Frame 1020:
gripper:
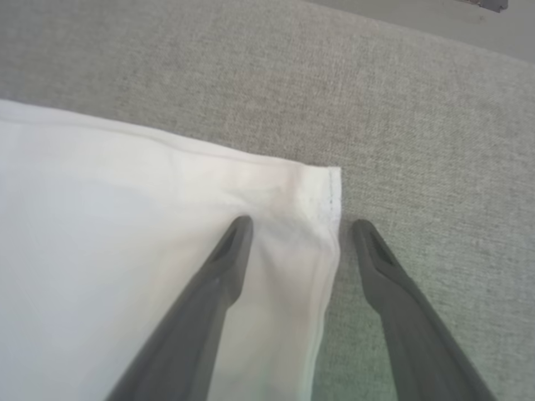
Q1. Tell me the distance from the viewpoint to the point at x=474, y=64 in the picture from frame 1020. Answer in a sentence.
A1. Relative to the camera, the point at x=474, y=64 in the picture from frame 1020 sits at a depth of 12.1cm.

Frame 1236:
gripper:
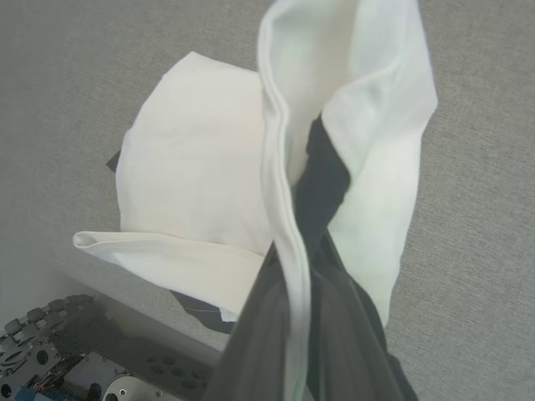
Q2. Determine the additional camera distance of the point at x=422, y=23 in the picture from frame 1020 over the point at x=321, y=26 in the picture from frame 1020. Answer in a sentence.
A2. The depth gap between the point at x=321, y=26 in the picture from frame 1020 and the farther point at x=422, y=23 in the picture from frame 1020 is 32.3cm.

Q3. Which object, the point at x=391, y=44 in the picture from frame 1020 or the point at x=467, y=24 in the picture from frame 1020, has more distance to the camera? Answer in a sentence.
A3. Given the point at x=391, y=44 in the picture from frame 1020 and the point at x=467, y=24 in the picture from frame 1020, the farther one from the lens is the point at x=467, y=24 in the picture from frame 1020.

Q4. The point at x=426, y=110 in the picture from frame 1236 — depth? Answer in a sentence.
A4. Along the camera's viewing axis, the point at x=426, y=110 in the picture from frame 1236 is 18.7cm out.

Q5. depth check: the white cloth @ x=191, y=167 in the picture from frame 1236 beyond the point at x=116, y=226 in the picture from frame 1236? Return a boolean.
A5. False

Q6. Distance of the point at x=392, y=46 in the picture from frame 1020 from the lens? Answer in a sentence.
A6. The distance from the camera to the point at x=392, y=46 in the picture from frame 1020 is 12.4cm.

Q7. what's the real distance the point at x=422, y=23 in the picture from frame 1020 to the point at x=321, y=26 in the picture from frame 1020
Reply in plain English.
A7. Straight-line distance, the point at x=422, y=23 in the picture from frame 1020 to the point at x=321, y=26 in the picture from frame 1020: 46.7cm.

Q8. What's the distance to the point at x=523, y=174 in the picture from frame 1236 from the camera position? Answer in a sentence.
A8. The point at x=523, y=174 in the picture from frame 1236 appears at a camera distance of 17.4cm.

